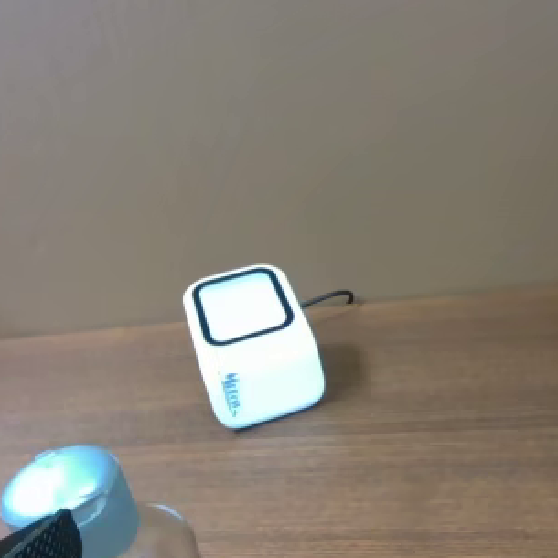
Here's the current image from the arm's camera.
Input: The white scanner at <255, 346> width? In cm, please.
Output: 9 cm
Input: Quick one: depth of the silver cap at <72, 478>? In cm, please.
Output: 16 cm
